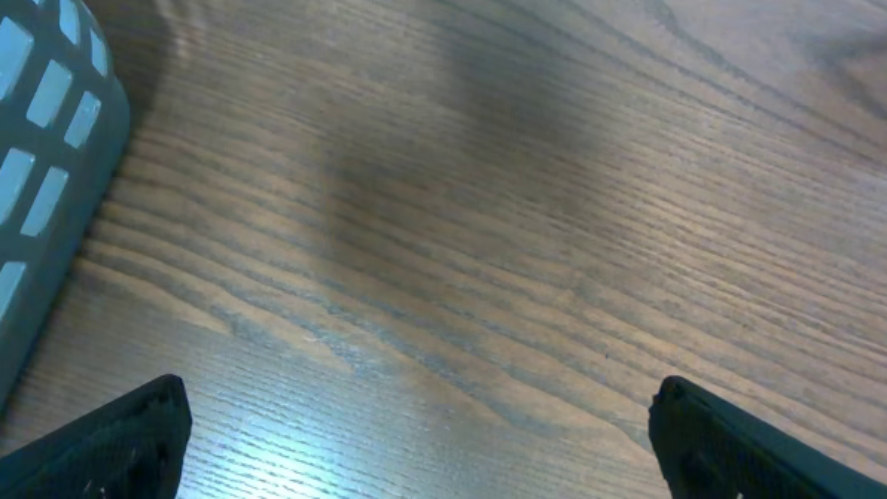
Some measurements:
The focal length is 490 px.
whats the distance gripper tips -> the grey plastic lattice basket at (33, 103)
A: 15.7 cm
B: 28.9 cm
-> A
